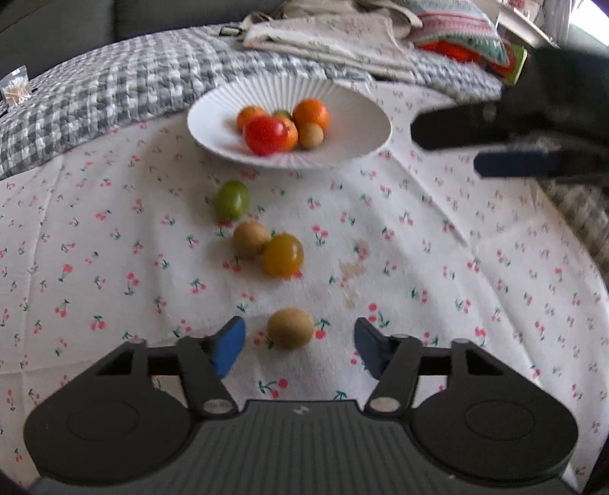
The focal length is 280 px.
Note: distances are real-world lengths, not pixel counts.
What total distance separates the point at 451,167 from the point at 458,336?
0.216m

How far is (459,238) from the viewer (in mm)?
236

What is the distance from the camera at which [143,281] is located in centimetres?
18.9

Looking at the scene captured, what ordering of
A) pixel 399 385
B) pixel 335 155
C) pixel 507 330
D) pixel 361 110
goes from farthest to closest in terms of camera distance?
1. pixel 361 110
2. pixel 335 155
3. pixel 507 330
4. pixel 399 385

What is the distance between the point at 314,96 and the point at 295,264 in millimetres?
249

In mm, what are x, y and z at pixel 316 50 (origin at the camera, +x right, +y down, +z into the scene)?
(26, -334, 372)

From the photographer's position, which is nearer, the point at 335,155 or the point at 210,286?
the point at 210,286

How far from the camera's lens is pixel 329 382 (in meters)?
0.160

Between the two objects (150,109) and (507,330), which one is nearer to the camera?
(507,330)

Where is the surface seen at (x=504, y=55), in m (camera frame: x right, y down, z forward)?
(0.571, -0.561, 0.482)

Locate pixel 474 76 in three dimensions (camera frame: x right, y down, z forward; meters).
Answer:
(0.428, -0.442, 0.495)

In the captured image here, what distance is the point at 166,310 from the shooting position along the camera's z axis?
17.7 cm

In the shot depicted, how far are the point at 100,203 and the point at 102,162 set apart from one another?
0.077 m

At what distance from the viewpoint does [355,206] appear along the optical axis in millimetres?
246

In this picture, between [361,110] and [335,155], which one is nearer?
[335,155]

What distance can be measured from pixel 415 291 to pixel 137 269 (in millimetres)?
213

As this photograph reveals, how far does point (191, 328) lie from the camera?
17.2cm

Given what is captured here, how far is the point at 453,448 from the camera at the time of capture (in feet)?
0.137

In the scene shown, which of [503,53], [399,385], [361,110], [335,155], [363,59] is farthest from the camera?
[503,53]

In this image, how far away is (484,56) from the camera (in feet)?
1.733

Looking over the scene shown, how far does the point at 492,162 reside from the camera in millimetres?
144

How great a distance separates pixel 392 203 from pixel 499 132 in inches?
7.46

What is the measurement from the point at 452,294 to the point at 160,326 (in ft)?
0.714
